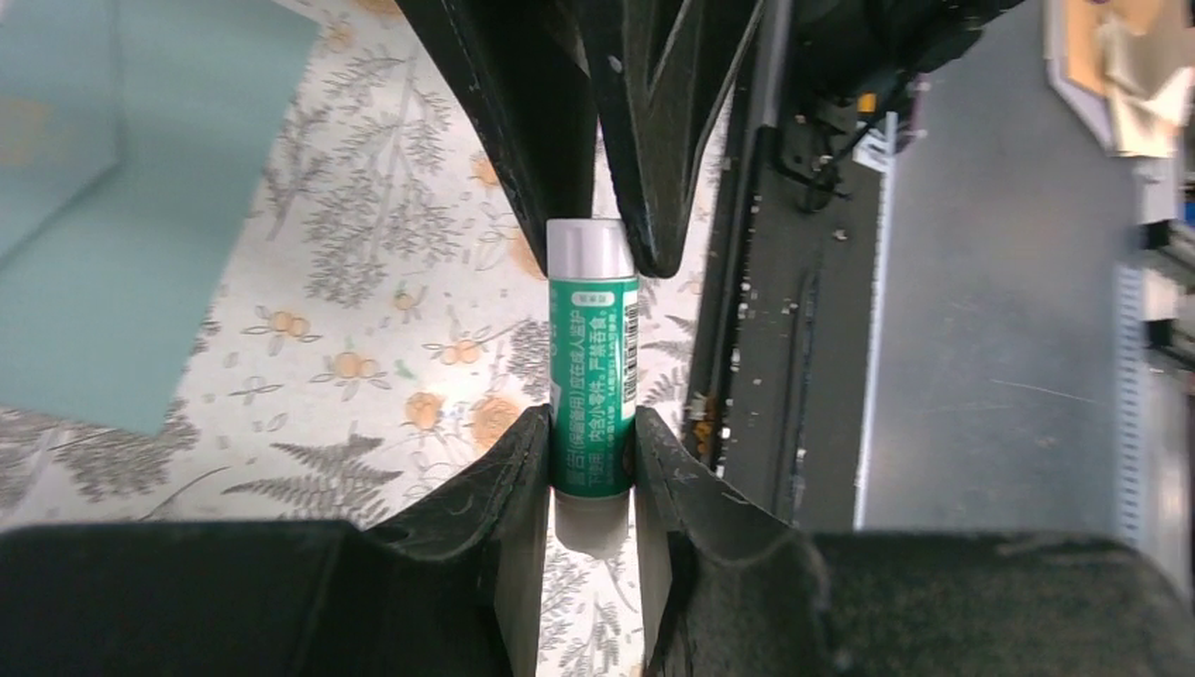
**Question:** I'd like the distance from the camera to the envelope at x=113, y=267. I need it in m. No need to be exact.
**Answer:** ~0.27 m

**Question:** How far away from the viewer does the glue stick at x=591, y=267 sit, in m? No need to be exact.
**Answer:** ~0.12 m

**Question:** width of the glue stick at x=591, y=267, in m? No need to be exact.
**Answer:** ~0.02 m

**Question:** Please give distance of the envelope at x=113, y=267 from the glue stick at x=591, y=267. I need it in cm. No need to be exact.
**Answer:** ~26 cm

